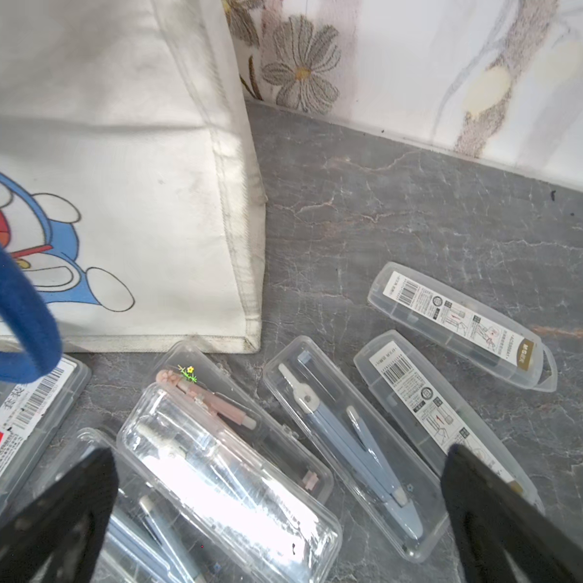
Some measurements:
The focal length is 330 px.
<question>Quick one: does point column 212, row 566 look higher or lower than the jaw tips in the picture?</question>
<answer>Lower</answer>
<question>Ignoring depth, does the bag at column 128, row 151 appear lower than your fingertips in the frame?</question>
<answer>No</answer>
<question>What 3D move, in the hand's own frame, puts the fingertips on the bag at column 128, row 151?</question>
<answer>0.060 m to the left / 0.073 m up / 0.078 m forward</answer>
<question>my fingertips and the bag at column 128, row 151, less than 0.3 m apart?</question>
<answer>Yes</answer>
